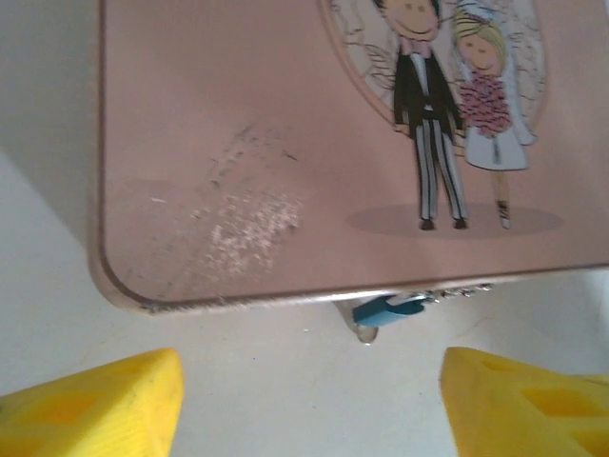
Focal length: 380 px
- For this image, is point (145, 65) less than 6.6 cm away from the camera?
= no
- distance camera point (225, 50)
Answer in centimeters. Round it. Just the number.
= 10
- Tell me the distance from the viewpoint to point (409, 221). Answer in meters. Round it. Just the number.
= 0.12
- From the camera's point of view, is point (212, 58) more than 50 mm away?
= yes
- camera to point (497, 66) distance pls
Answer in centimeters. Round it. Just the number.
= 15
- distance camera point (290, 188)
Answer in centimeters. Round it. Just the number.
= 10
